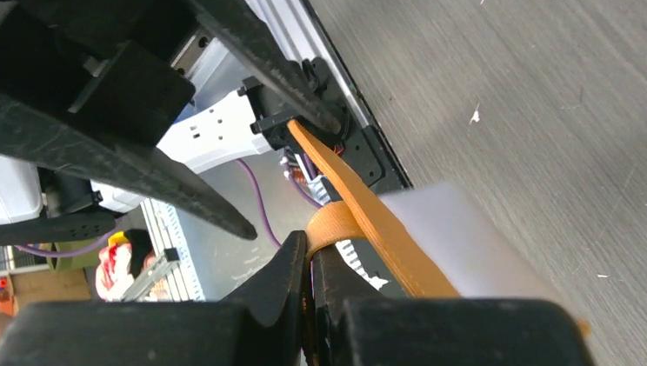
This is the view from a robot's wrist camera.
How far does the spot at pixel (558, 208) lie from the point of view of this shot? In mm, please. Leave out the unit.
358

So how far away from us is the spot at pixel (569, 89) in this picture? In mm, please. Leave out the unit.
354

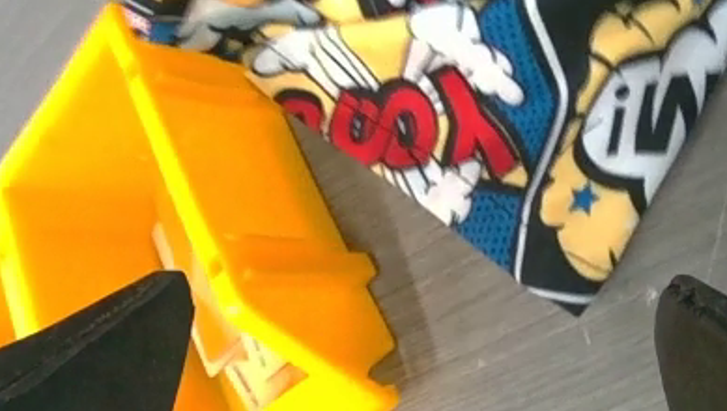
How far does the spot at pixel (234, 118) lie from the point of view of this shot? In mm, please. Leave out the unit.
327

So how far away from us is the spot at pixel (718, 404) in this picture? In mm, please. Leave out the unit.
113

